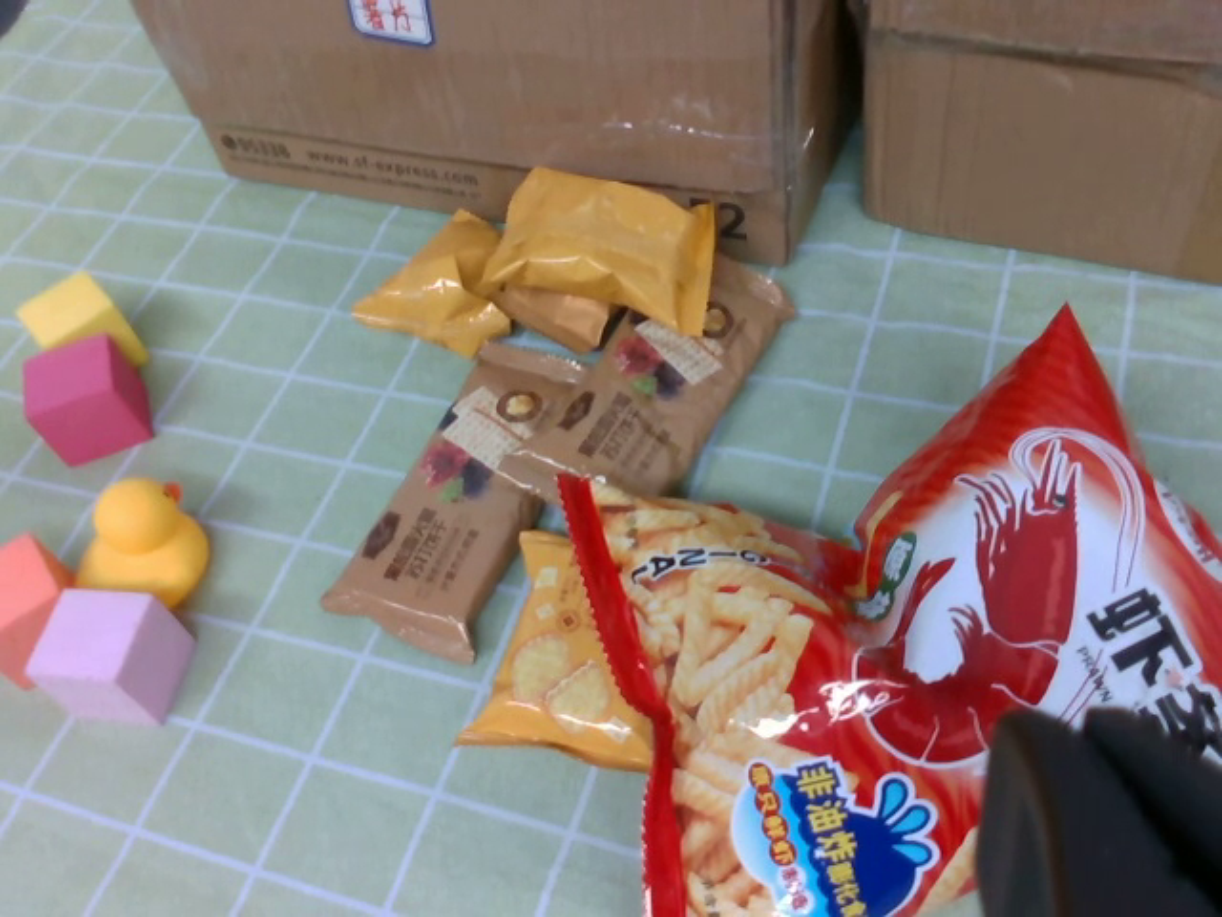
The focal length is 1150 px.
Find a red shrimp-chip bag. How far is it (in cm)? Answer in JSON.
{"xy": [825, 686], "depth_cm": 31.1}
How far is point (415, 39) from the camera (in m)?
0.48
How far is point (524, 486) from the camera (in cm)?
43.9
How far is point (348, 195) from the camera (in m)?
0.58
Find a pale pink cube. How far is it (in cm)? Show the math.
Location: (111, 654)
Endpoints: (47, 627), (181, 683)
Size in the image = sqrt((181 - 47)^2 + (683 - 627)^2) = 145 px
True size ≈ 4.9 cm
Depth = focal length * true size / size in the image = 1150 * 4.9 / 145 = 38.9 cm
